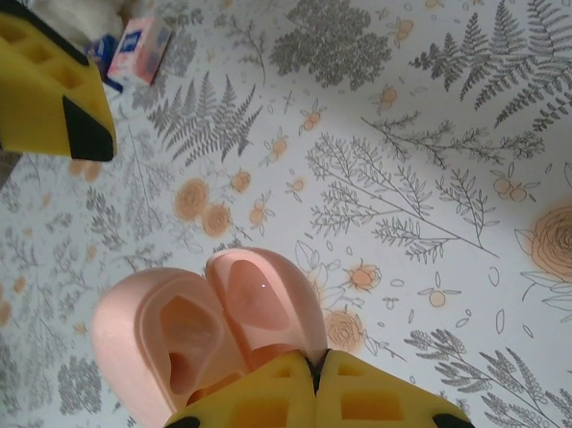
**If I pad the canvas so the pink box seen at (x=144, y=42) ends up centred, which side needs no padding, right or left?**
right

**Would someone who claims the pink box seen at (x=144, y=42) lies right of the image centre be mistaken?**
yes

